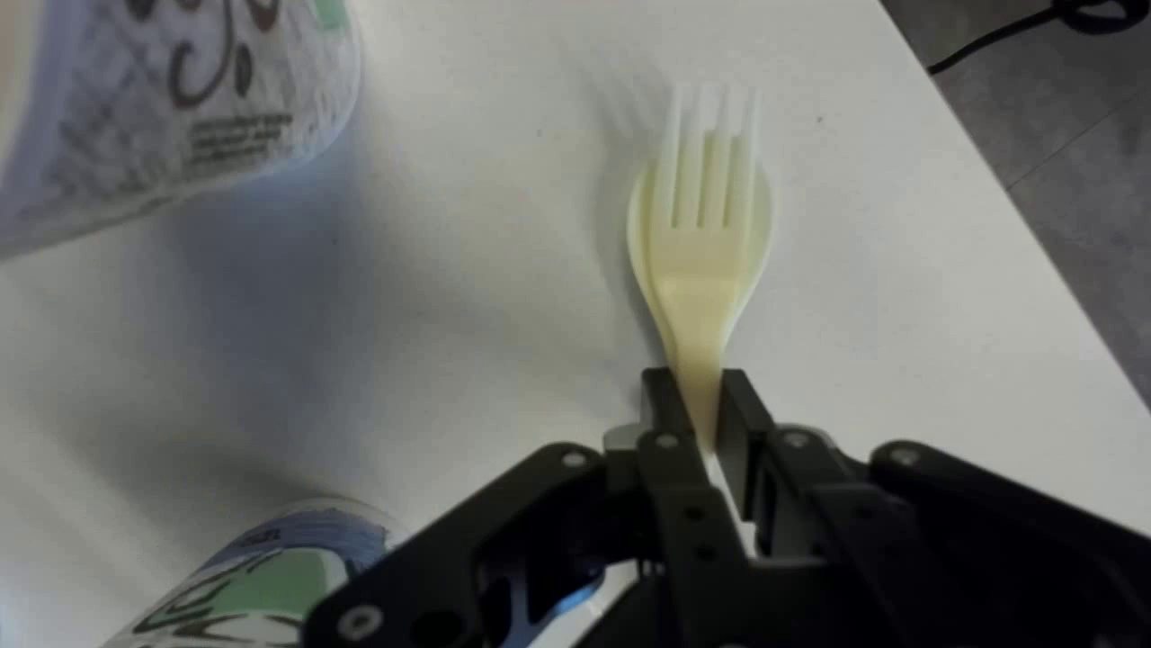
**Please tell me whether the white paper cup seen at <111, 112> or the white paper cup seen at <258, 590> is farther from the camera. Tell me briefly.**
I'd go with the white paper cup seen at <258, 590>.

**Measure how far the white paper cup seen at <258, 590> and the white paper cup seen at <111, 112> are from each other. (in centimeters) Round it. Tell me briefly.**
Estimated: 11 centimetres.

